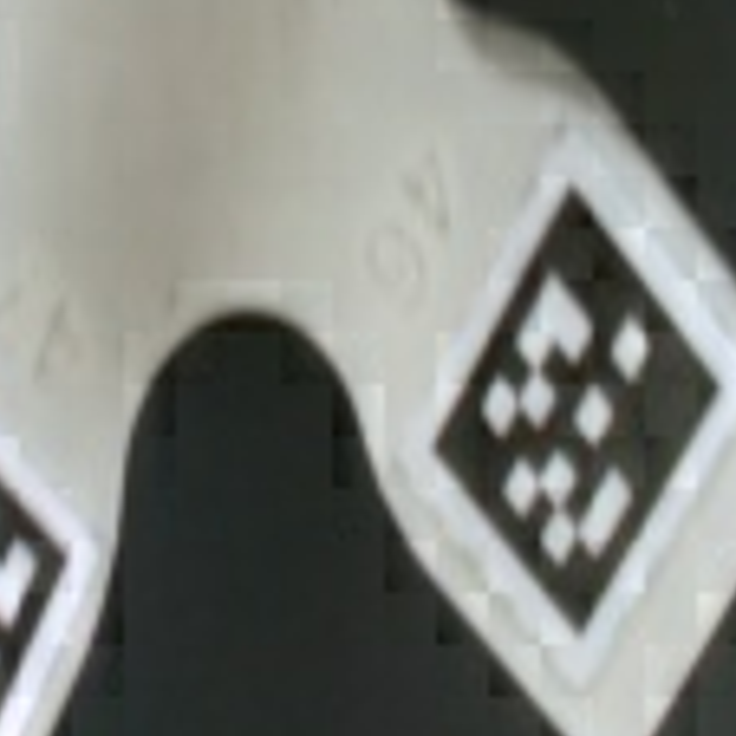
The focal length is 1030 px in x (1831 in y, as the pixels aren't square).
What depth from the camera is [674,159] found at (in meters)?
0.141

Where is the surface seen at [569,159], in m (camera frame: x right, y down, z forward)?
(0.018, -0.011, 0.096)

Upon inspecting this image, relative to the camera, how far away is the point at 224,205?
0.093 meters

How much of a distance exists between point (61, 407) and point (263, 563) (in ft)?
0.186

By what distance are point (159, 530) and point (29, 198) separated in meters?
0.059

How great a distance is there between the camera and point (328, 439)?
14.5 cm

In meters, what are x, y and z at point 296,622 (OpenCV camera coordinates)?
(-0.010, 0.021, 0.152)

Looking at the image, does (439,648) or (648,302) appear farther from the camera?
(439,648)

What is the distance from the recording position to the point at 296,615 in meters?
0.151

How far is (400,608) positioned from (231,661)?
2.5 cm

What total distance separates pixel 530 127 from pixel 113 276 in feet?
0.128

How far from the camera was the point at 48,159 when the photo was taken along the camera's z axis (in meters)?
0.090

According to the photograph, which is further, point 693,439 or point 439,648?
point 439,648

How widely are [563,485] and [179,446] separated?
0.059 m

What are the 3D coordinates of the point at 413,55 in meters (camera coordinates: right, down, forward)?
(0.004, -0.016, 0.092)

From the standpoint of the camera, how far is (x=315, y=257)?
0.095m

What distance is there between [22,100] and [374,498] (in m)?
0.072

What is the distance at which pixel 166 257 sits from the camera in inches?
3.68

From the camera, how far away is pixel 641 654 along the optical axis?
110 mm

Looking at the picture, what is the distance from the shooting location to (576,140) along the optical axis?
96 millimetres

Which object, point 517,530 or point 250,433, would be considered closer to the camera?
point 517,530
